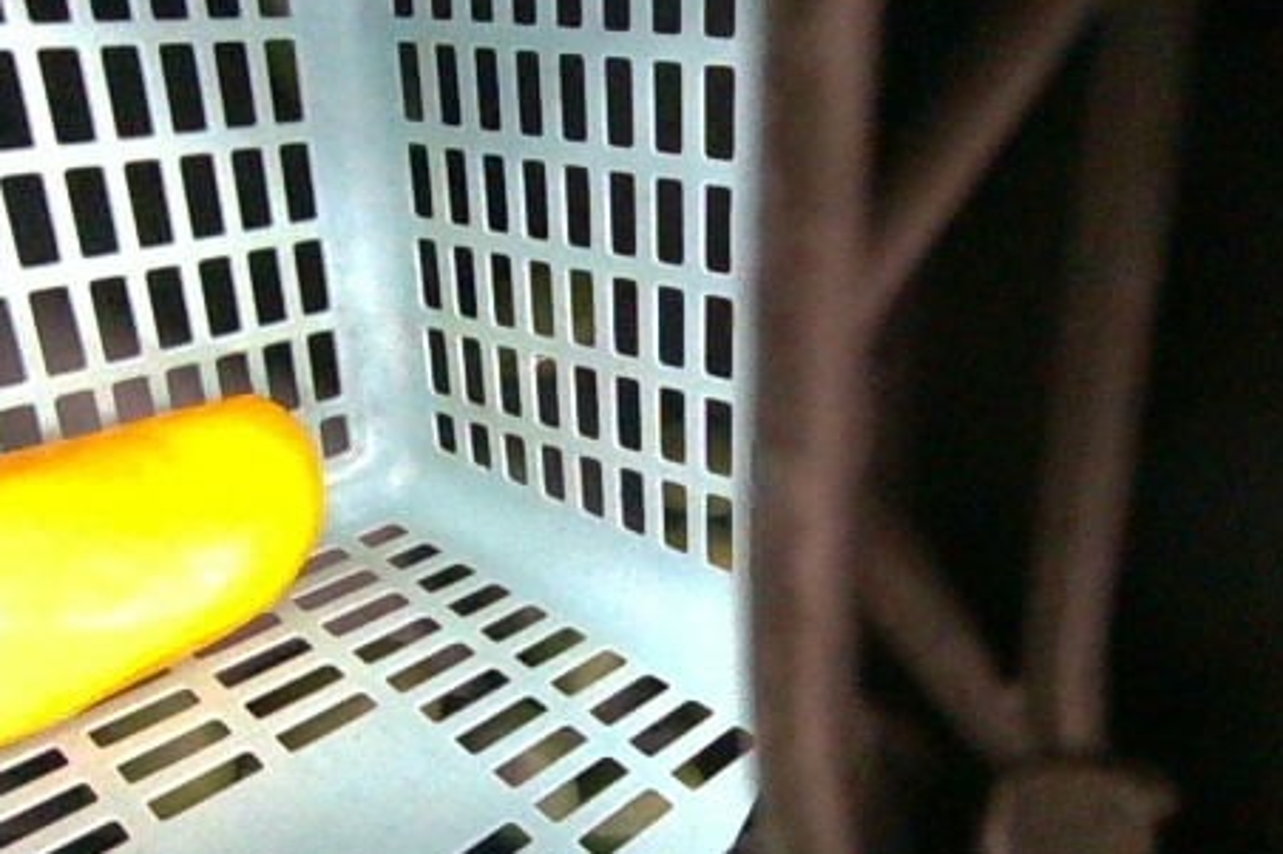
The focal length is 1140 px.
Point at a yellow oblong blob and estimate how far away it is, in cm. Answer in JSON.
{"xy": [61, 568], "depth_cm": 24.0}
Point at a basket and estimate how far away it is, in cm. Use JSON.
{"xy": [325, 92], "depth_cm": 29.4}
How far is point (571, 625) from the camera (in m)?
0.304
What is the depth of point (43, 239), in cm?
25.9
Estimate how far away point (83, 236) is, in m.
0.264
